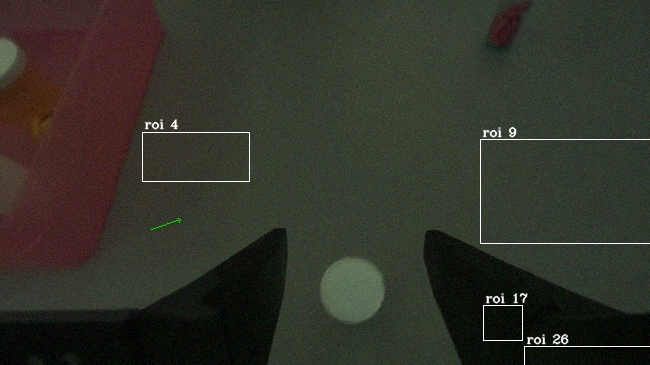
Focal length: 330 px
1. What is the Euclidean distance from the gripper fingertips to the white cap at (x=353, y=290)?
3.4 centimetres
